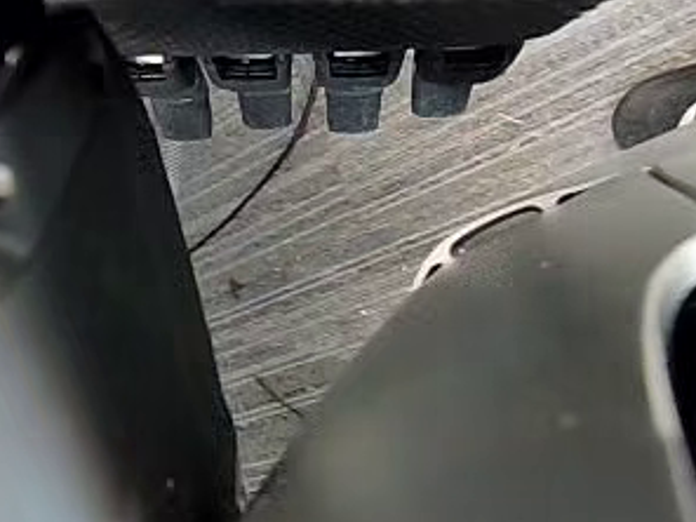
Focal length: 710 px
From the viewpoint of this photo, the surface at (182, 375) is 7.5 cm away.
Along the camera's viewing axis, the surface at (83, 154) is 6.2 cm out.
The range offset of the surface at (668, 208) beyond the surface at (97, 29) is 3.8 cm.
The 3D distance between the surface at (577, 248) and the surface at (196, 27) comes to 5.9 cm.
